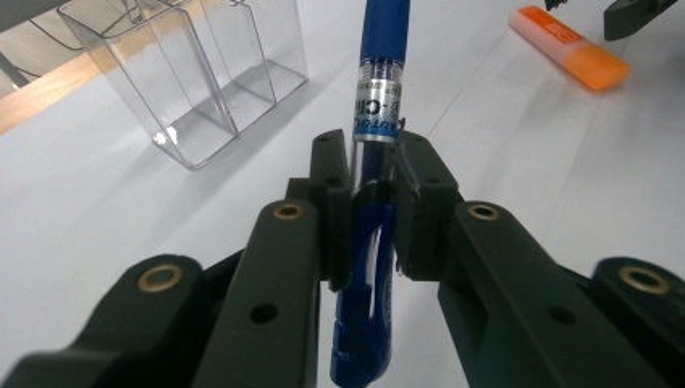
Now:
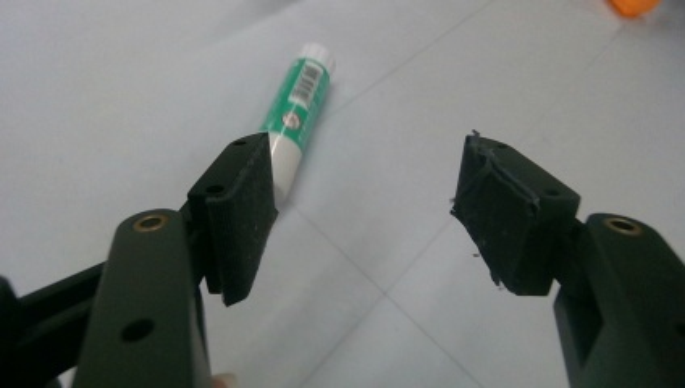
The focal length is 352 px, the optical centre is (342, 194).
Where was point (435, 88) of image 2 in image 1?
hidden
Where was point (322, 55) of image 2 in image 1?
hidden
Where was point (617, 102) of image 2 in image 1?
[619, 211]
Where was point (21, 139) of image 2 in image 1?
out of view
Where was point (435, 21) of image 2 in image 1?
hidden
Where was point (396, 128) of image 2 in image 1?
hidden
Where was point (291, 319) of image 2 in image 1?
out of view
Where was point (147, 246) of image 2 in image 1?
on the gripper
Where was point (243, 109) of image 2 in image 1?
hidden
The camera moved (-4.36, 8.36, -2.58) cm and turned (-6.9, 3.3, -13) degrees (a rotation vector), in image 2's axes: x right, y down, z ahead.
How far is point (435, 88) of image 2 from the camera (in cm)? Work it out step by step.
Same point in image 1: hidden, so can't triangulate
Depth ≈ 23.0 cm
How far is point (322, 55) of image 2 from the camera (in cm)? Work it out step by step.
Same point in image 1: hidden, so can't triangulate
Depth ≈ 20.1 cm
